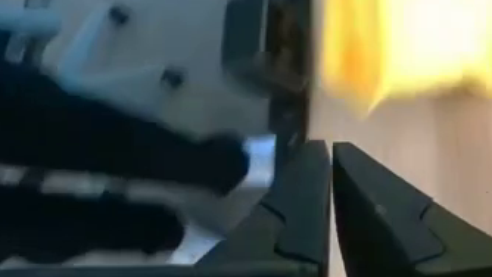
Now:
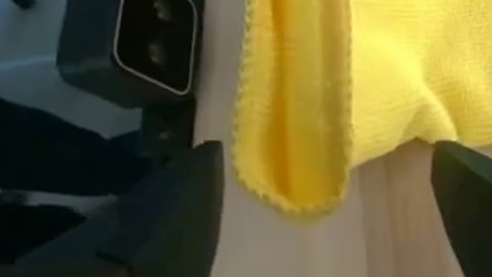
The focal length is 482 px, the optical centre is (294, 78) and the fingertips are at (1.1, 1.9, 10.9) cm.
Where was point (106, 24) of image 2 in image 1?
[258, 38]
